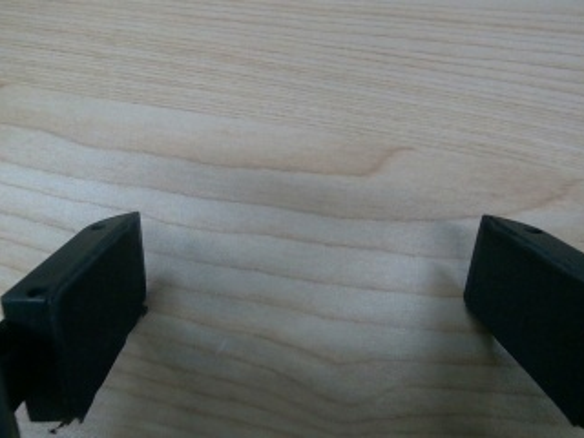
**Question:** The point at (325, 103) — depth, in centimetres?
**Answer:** 13.1 centimetres

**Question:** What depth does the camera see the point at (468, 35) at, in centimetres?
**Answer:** 15.0 centimetres

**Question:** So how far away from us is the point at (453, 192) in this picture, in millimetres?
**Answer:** 117 millimetres

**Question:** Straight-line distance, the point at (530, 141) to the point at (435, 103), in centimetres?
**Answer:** 3.1 centimetres

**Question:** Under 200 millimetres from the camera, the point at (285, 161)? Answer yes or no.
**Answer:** Yes

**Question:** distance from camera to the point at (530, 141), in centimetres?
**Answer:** 12.7 centimetres

